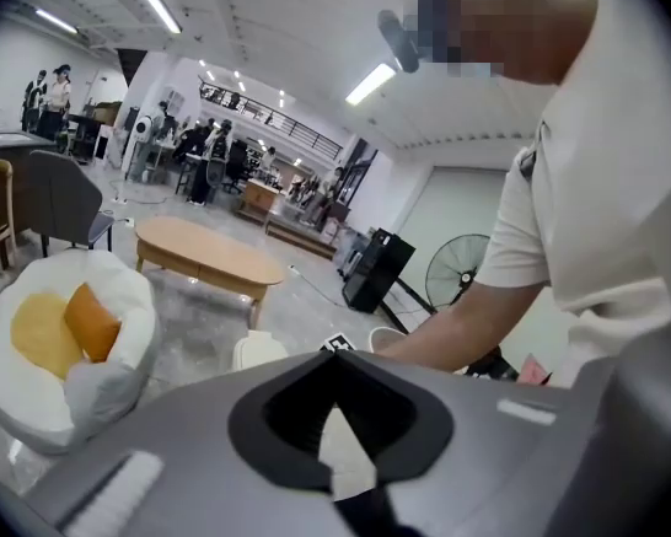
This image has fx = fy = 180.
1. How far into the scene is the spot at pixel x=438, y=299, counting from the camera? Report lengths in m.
1.550 m
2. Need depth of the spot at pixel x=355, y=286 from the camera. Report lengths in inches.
92.1 in
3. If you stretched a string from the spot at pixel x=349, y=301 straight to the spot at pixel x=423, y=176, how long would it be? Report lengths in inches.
106.2 in
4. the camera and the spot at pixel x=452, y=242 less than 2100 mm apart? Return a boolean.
true
